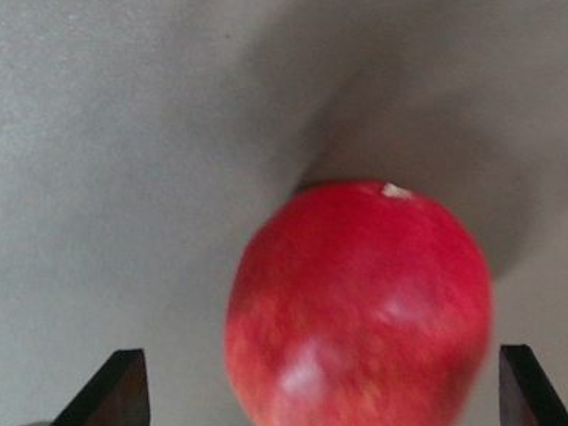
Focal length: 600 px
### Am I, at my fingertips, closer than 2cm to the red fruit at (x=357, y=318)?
no

